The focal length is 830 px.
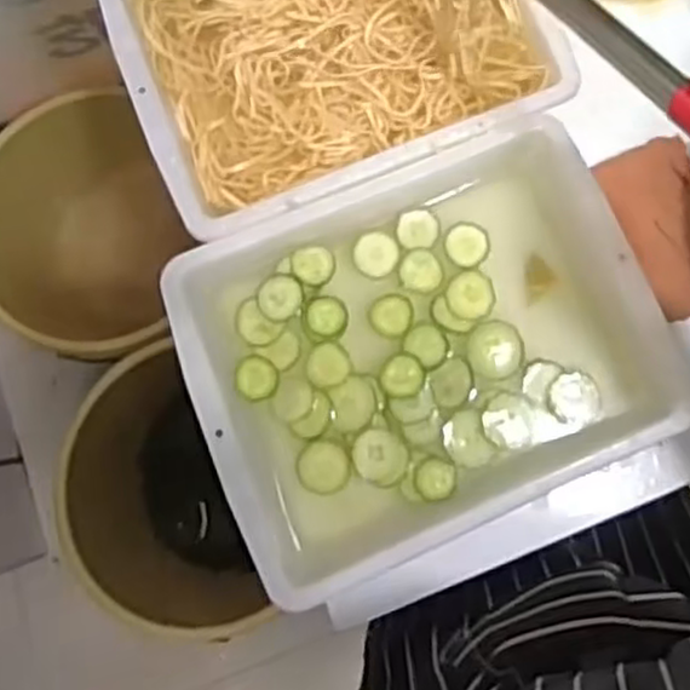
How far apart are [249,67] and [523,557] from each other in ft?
1.42

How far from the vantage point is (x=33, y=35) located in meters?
1.23

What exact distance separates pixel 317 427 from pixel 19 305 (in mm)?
766

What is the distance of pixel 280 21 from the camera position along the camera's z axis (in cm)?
62.7

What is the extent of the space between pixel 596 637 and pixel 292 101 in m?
0.43

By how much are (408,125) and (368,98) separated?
38mm

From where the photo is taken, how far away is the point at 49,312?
129.9 centimetres

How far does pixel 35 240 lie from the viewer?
1.25 metres

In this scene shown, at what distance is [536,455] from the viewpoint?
628 millimetres

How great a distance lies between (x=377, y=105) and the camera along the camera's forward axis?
0.62 meters

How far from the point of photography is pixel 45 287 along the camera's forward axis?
1.29 m

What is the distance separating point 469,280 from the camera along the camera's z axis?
0.63 m

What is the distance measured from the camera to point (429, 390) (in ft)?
2.07

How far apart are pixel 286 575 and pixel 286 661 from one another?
90.8cm

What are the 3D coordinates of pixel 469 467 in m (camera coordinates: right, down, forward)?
(0.094, 0.084, 0.627)

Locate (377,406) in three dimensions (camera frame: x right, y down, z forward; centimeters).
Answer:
(2.7, 4.0, 63.5)

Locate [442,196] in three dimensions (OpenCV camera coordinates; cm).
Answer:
(7.9, -11.9, 63.9)

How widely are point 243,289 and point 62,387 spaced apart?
0.94 metres
